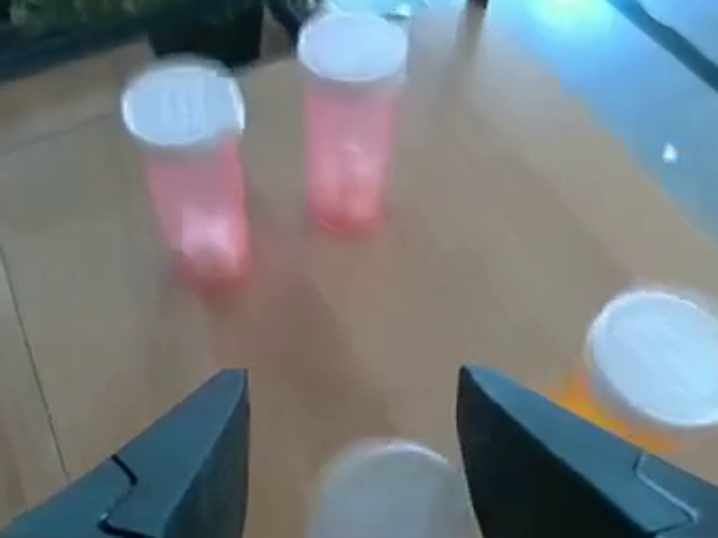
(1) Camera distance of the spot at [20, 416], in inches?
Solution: Approximately 12.8in
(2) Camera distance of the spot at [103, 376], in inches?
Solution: Approximately 7.2in
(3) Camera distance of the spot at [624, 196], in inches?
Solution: Approximately 9.1in
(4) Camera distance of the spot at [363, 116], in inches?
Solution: Approximately 6.9in
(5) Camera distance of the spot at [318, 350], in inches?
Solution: Approximately 7.6in
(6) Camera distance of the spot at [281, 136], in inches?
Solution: Approximately 9.4in
